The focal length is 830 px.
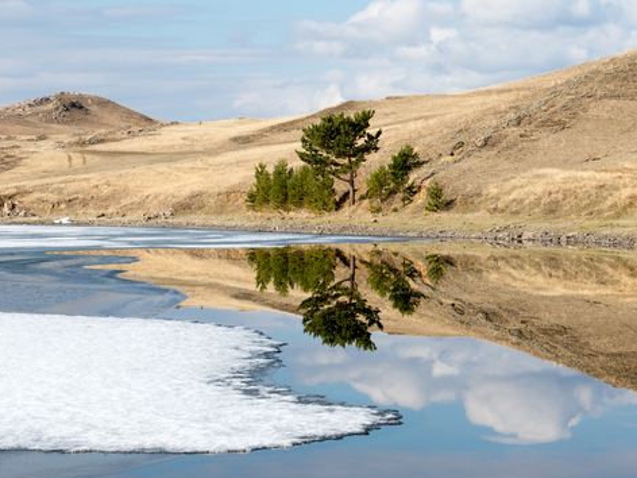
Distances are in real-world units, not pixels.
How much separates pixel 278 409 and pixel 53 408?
151 inches

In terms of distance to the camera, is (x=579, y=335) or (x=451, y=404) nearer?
(x=451, y=404)

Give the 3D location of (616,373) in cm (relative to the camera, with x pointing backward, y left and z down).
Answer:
(-1672, -603, 272)

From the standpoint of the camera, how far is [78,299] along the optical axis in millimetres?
28984

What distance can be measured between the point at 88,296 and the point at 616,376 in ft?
63.4

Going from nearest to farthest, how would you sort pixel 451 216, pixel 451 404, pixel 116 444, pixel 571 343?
pixel 116 444
pixel 451 404
pixel 571 343
pixel 451 216

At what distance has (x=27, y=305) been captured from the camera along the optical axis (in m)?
27.2

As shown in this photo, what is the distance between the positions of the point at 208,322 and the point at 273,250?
1064 inches

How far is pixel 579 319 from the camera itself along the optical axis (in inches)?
936

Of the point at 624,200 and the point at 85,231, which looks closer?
the point at 624,200

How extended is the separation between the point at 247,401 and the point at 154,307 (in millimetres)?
12620

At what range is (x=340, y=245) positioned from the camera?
56302 mm

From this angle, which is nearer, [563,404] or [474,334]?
[563,404]

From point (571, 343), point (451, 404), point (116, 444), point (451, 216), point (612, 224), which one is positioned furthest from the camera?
point (451, 216)

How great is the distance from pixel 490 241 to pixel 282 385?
45.2 metres

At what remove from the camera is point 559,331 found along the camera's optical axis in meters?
21.8

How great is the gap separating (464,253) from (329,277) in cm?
1509

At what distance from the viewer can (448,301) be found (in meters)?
27.7

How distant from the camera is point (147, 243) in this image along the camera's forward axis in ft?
193

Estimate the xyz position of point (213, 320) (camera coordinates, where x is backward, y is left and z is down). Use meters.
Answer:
(-24.32, 3.03, 2.37)

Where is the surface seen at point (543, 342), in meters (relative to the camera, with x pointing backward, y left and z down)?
(-20.31, -5.52, 2.54)

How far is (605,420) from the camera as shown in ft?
44.6

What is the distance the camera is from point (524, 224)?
64401 millimetres
